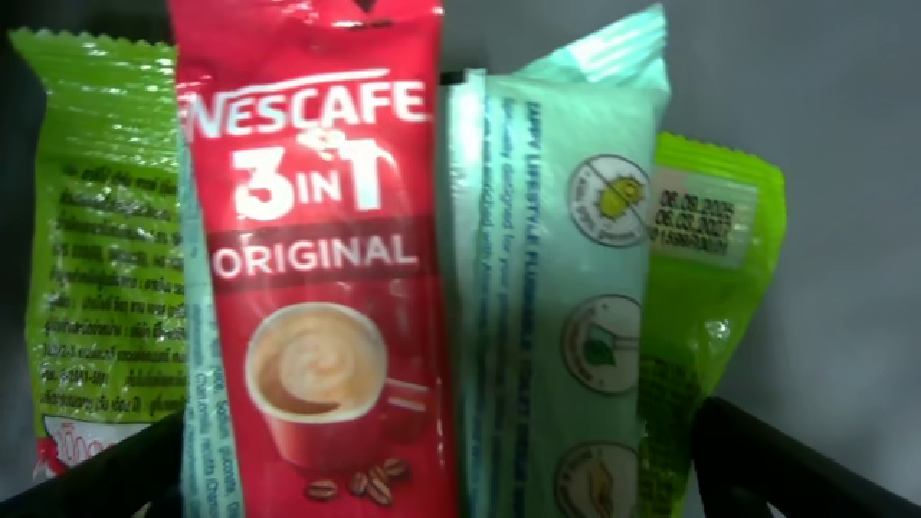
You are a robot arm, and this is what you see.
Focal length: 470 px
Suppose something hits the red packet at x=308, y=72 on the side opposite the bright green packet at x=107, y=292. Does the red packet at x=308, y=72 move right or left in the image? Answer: Left.
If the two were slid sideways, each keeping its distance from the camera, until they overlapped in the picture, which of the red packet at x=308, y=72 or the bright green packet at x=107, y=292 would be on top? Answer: The red packet.
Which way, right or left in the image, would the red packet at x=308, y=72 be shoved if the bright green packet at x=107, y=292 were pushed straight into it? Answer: Right.
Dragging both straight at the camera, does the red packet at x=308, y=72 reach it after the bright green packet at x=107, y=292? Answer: No.
